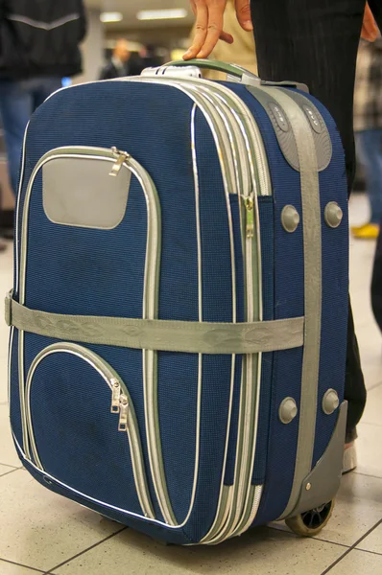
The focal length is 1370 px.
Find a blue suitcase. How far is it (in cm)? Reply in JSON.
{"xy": [182, 302], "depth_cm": 175.3}
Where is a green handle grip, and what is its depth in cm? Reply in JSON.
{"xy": [210, 66], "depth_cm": 190.0}
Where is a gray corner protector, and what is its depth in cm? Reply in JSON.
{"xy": [324, 471], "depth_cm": 188.3}
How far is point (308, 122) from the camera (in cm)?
181.6
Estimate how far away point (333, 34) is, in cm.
199.5
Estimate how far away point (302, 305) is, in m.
1.801
